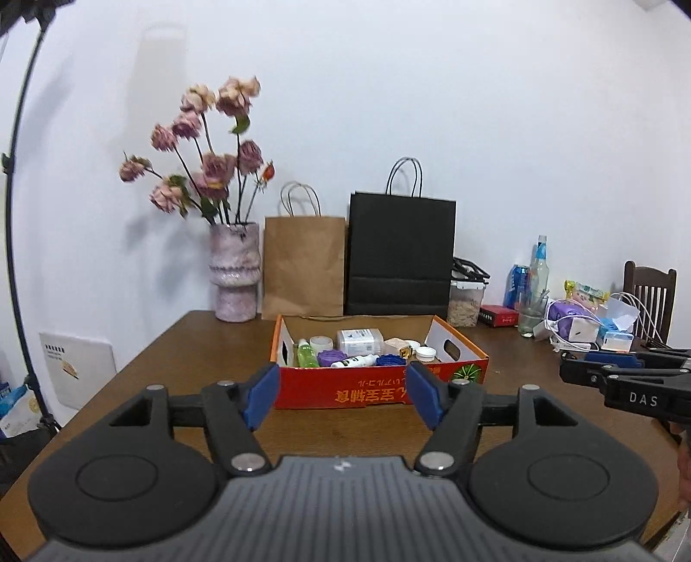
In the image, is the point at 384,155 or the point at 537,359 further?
the point at 384,155

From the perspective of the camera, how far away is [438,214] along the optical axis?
2.423 ft

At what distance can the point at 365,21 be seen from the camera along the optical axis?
70.1 cm

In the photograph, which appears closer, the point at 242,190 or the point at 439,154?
the point at 242,190

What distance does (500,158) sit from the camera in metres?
0.81

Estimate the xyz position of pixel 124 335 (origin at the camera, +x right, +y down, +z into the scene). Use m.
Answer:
(-0.720, 0.154, 0.874)

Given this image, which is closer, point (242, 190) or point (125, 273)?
point (242, 190)

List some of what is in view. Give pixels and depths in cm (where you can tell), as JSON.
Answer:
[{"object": "black paper bag", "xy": [401, 255], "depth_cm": 75.7}, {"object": "small white bottle", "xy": [356, 359]}, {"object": "brown paper bag", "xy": [304, 268], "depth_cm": 79.3}, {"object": "blue cap", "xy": [390, 359]}, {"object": "green bottle", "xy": [305, 354], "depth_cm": 55.2}]

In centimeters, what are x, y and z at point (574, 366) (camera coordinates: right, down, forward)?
(18.4, 6.2, 20.4)

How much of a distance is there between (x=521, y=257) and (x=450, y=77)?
1.919 ft

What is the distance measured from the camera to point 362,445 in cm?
36.6

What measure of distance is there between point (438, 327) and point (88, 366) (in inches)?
45.97

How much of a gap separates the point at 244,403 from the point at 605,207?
1.30 m

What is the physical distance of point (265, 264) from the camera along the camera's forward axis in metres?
0.81

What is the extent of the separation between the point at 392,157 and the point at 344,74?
276 millimetres

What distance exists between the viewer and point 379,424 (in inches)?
16.18

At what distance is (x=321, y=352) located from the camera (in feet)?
1.98

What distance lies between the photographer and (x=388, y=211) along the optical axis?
29.01 inches
